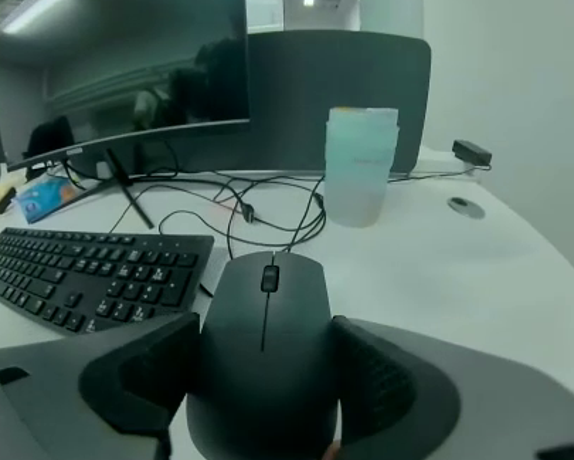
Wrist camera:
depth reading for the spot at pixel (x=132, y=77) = 22cm
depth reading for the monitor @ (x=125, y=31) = 18cm
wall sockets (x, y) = Not in view
